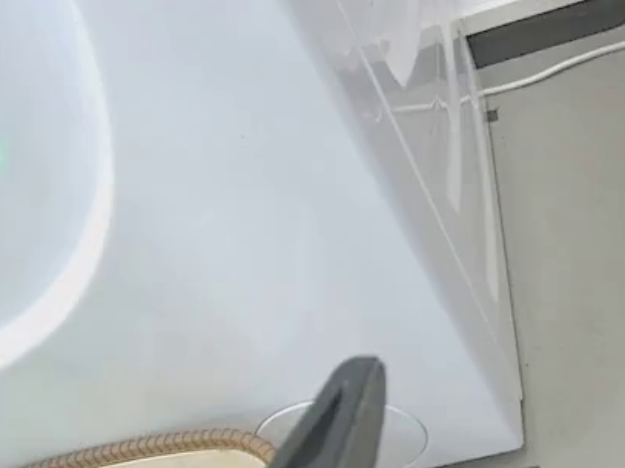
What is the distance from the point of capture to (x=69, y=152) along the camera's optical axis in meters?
0.376

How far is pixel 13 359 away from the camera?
45.6 cm

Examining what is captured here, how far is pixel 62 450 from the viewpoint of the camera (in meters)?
0.522

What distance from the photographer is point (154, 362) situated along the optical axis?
17.68 inches

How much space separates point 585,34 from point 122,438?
0.660 m

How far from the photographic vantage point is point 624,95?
2.518ft

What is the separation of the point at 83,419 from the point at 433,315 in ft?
0.752

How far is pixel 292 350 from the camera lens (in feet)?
1.423

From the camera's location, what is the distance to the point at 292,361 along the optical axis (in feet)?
1.443

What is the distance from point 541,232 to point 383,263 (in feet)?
1.158

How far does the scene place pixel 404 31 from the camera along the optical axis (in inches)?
19.47

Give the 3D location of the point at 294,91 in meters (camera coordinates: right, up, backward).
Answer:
(-0.005, 0.056, -0.318)

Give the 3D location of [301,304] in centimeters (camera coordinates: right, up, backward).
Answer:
(-0.5, -3.7, -40.7)

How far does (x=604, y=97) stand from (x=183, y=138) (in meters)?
0.575

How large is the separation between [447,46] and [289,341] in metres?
0.356

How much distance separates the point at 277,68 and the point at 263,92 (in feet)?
0.041

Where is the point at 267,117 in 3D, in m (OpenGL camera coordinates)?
(-0.016, 0.047, -0.328)

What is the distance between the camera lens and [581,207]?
26.94 inches
